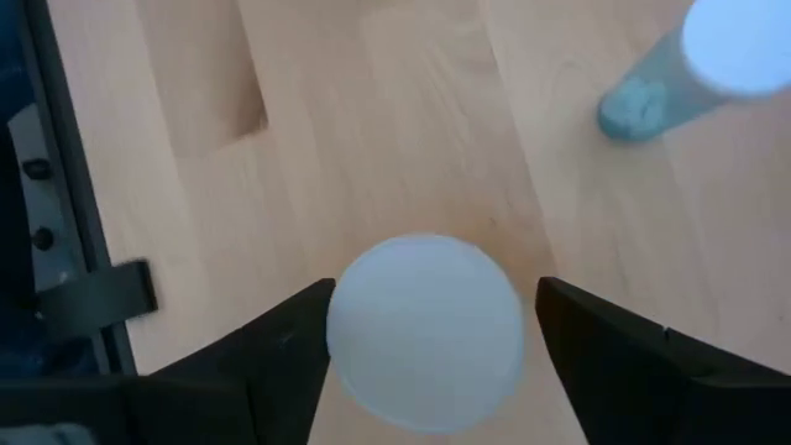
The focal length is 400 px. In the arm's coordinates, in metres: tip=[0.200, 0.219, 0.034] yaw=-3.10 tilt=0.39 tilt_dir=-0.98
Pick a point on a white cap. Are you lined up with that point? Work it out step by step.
White cap: pixel (424, 333)
Where the gripper would land: (436, 293)
Offset right in the picture ≈ 0.000 m
Offset up in the picture ≈ -0.005 m
Picture right, in the arm's axes = (cos(yaw), sin(yaw)) = (cos(-3.10), sin(-3.10)) = (-0.999, -0.042)
Picture up, in the arm's axes = (-sin(yaw), cos(yaw)) = (0.042, -0.999)
Move = offset right × picture right + offset up × picture up = 0.000 × (-0.999, -0.042) + (-0.005) × (0.042, -0.999) = (0.000, 0.005) m
Goal = tip + move = (0.200, 0.219) + (0.000, 0.005) = (0.200, 0.224) m
Distance to move = √(0.000² + 0.005²) = 0.005 m
Lined up (within 0.02 m)? 0.005 < 0.02, so yes
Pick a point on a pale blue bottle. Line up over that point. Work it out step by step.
Pale blue bottle: pixel (663, 92)
Where the gripper would land: (436, 293)
Offset right in the picture ≈ 0.058 m
Offset up in the picture ≈ 0.054 m
Picture right, in the arm's axes = (cos(yaw), sin(yaw)) = (cos(-3.10), sin(-3.10)) = (-0.999, -0.042)
Picture up, in the arm's axes = (-sin(yaw), cos(yaw)) = (0.042, -0.999)
Move = offset right × picture right + offset up × picture up = 0.058 × (-0.999, -0.042) + 0.054 × (0.042, -0.999) = (-0.056, -0.056) m
Goal = tip + move = (0.200, 0.219) + (-0.056, -0.056) = (0.144, 0.163) m
Distance to move = √((-0.056)² + (-0.056)²) = 0.079 m
Lined up before moving (within 0.02 m)? 0.079 ≥ 0.02, so no
